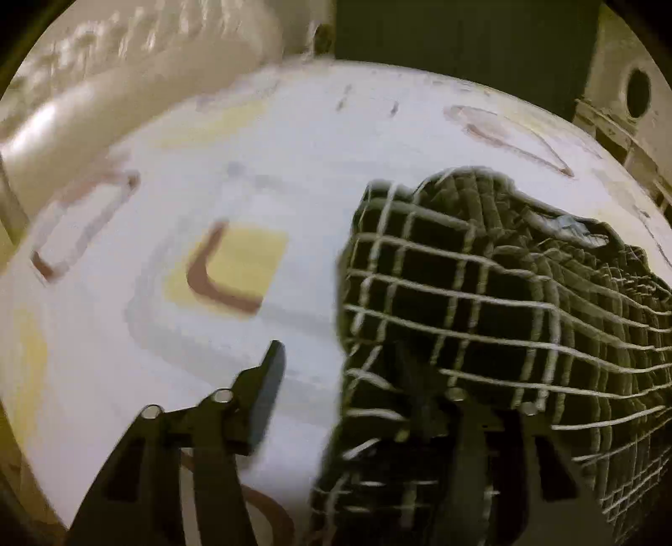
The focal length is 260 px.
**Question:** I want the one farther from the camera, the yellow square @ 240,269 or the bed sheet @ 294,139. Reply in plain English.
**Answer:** The bed sheet, by depth.

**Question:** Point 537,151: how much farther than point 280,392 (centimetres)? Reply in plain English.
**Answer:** I'd say 19.4cm.

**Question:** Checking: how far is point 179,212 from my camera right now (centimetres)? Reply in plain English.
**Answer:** About 19.1cm from the camera.

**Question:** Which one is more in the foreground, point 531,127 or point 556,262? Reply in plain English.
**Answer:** Closer: point 556,262

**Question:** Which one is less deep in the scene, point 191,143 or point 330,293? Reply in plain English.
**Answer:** That would be point 330,293.

